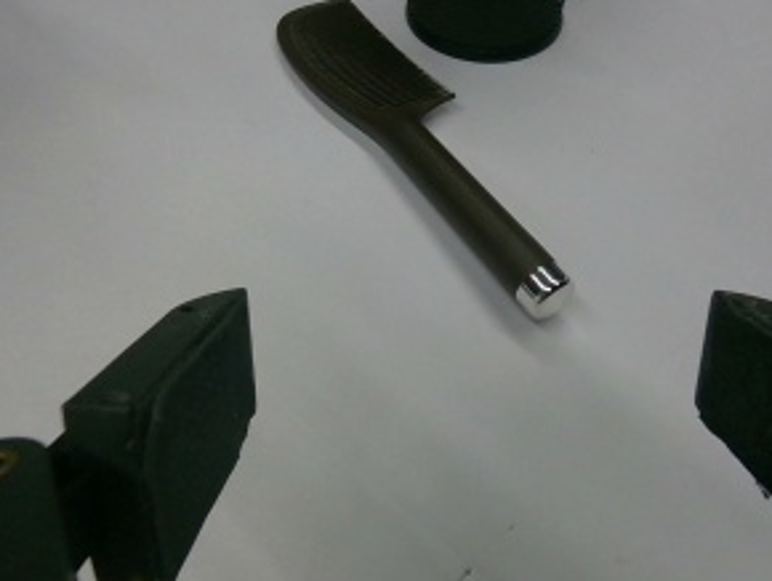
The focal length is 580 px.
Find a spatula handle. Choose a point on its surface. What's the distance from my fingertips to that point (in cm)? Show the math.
Where the fingertips would meet: at (470, 318), depth ~ 11.2 cm
Spatula handle: at (509, 251), depth ~ 19.7 cm
Ahead = object depth - fingertip depth = 19.7 - 11.2 = 8.5 cm
Right of the fingertips ~ 2.0 cm
Down from the fingertips ~ -1.8 cm
Distance = sqrt(ahead**2 + right**2 + down**2) = sqrt(8.5**2 + 2.0**2 + (-1.8)**2) = 8.9 cm
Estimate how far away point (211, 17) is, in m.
0.303
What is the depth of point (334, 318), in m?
0.203
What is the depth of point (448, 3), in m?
0.294
